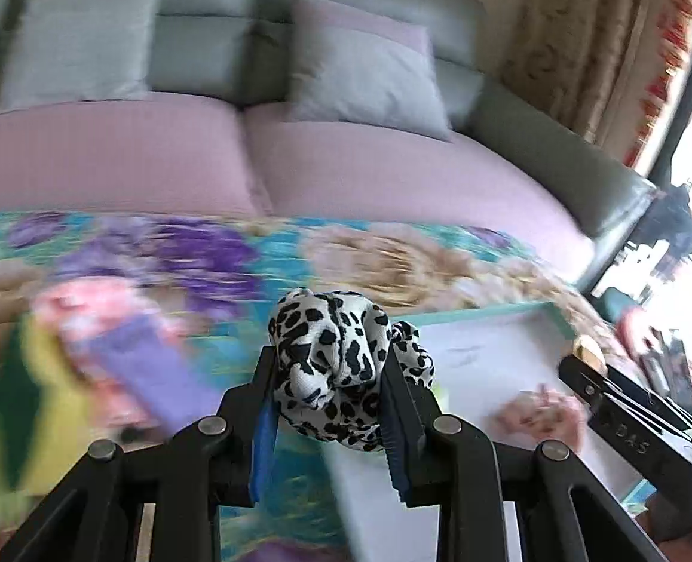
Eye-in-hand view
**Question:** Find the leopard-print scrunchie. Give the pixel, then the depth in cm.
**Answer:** (338,365), 10 centimeters

